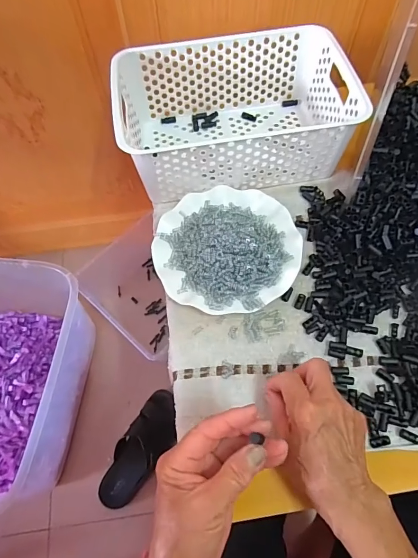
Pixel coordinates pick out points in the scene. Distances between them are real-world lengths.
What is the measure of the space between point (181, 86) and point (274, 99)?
154mm

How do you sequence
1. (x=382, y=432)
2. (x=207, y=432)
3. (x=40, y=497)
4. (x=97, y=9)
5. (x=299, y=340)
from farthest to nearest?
1. (x=40, y=497)
2. (x=97, y=9)
3. (x=299, y=340)
4. (x=382, y=432)
5. (x=207, y=432)

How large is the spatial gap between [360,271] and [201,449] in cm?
28.5

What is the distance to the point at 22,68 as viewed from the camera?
0.619 m

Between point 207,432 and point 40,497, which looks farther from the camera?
point 40,497

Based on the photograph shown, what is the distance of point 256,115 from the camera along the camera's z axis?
1.987ft

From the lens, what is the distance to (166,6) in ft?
1.842

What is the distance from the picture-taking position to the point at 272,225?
485 mm

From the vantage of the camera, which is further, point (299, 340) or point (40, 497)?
point (40, 497)

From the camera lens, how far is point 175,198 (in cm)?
51.9

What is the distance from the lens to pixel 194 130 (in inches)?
23.49

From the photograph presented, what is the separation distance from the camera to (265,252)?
17.70 inches

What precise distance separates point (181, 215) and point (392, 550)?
1.334ft

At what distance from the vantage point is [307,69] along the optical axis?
0.565 metres

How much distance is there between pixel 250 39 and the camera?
531 mm

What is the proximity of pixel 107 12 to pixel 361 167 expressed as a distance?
44.5 cm

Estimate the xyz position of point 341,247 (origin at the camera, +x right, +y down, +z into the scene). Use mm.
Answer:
(167, -40, 468)

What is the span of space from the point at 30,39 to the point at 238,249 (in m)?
0.483

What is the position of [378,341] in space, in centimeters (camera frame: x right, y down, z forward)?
(19.4, 7.2, 42.7)

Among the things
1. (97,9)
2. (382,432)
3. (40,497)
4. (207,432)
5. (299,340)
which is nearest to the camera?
(207,432)

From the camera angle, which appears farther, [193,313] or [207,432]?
[193,313]

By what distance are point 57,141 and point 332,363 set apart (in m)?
0.673

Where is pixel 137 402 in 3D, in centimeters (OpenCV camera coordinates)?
(-17.0, 29.3, 88.6)
